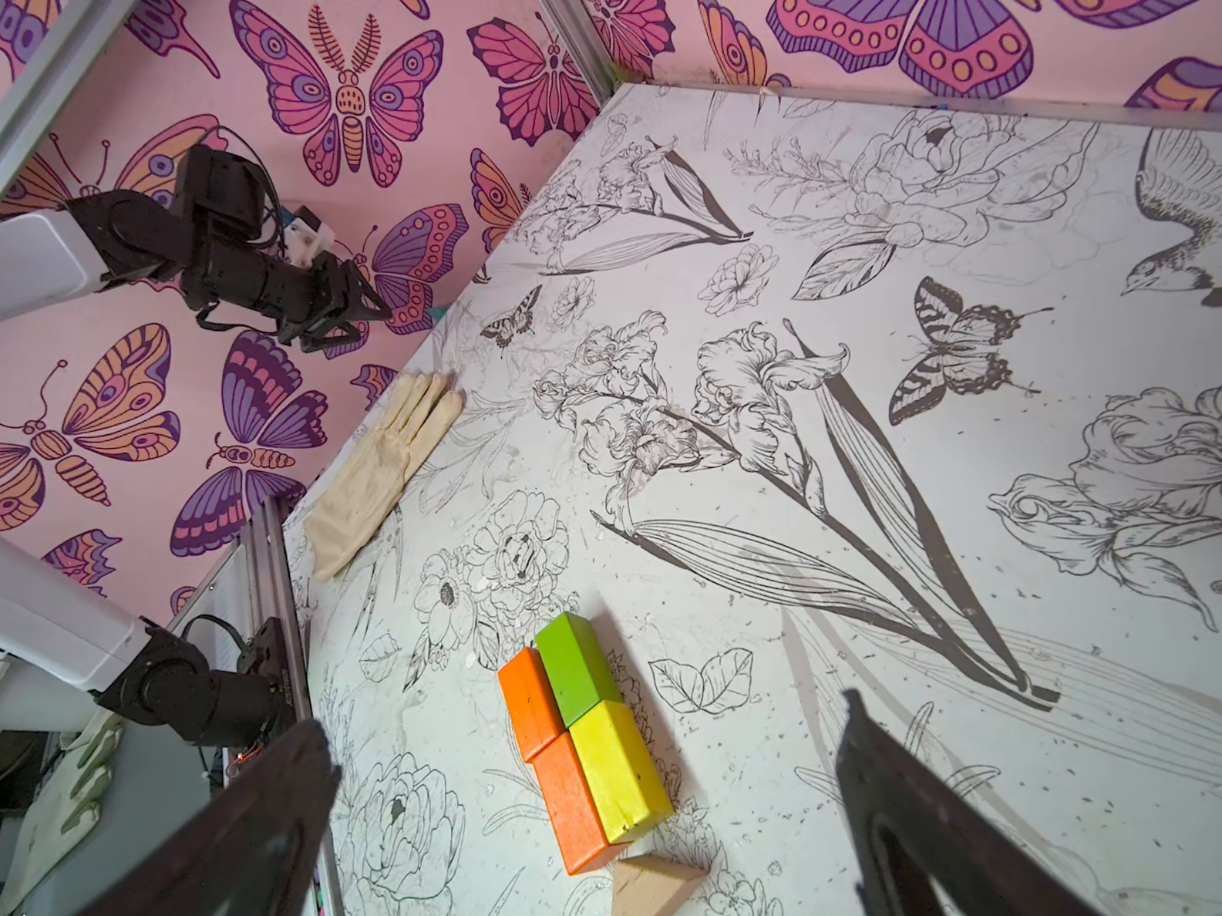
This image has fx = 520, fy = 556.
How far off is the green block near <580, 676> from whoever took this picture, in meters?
0.32 m
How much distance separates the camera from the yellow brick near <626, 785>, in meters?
0.28 m
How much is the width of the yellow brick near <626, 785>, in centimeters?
4 cm
